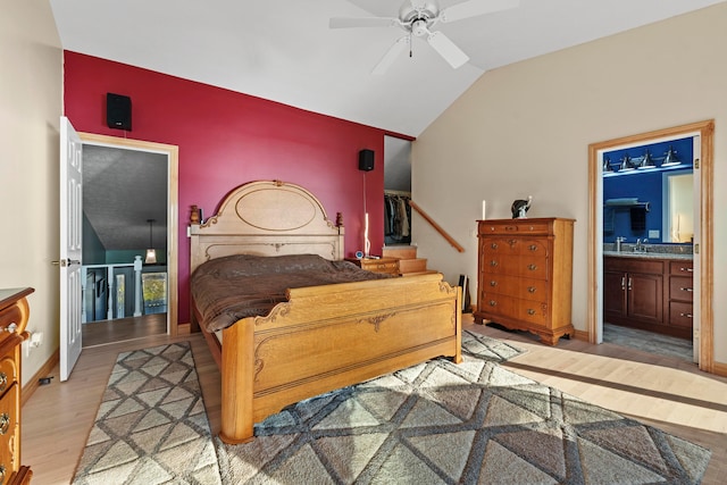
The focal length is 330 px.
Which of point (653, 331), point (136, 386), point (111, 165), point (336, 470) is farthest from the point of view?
point (111, 165)

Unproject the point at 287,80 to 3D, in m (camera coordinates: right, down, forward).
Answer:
(-0.87, -1.87, 3.83)

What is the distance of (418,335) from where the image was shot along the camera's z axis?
8.07ft

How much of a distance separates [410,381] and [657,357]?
7.66 feet

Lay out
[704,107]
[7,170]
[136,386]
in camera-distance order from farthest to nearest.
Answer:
[704,107]
[136,386]
[7,170]

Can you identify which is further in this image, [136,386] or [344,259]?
[344,259]

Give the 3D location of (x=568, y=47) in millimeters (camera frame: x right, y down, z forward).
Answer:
(2161, -2059, 3498)

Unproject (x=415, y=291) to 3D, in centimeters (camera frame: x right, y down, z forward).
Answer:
(38, 36, 243)

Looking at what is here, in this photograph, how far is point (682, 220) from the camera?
12.9 feet

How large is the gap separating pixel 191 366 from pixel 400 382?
1670 mm

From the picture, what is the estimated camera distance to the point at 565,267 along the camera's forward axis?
3404 millimetres

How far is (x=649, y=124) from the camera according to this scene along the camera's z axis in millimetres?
3000

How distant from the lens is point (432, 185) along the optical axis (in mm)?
5090

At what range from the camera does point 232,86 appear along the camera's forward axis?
380 centimetres

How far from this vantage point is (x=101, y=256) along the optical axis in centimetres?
585

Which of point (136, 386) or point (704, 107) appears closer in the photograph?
point (136, 386)

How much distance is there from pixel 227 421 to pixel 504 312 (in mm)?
2988

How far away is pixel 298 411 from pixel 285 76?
345cm

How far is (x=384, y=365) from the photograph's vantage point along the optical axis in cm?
226

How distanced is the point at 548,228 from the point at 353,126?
2931 mm

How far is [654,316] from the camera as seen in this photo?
12.0ft

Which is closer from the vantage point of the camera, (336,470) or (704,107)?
(336,470)

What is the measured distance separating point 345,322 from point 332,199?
281cm
